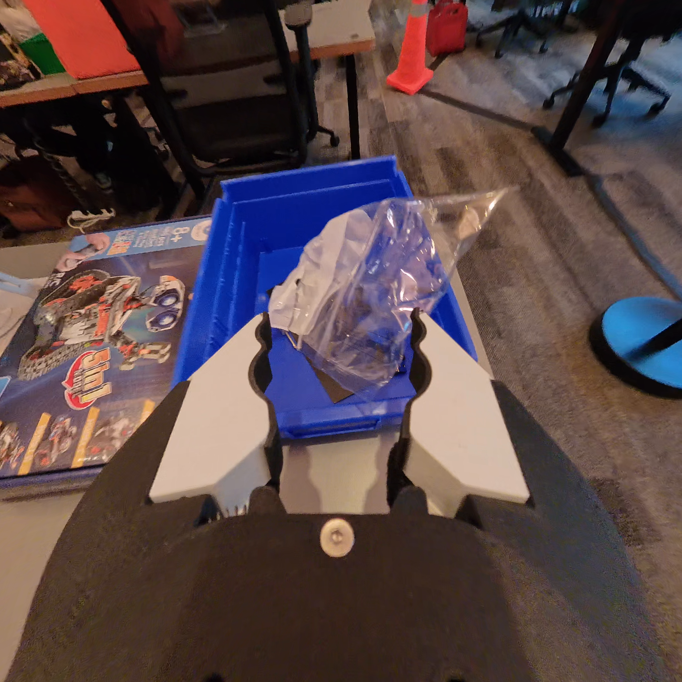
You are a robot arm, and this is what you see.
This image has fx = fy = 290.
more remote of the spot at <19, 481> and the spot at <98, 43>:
The spot at <98, 43>.
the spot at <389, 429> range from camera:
27cm.
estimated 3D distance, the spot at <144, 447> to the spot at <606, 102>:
288cm.
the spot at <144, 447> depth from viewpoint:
7cm.
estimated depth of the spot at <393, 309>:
20cm.
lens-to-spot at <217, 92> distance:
97cm.
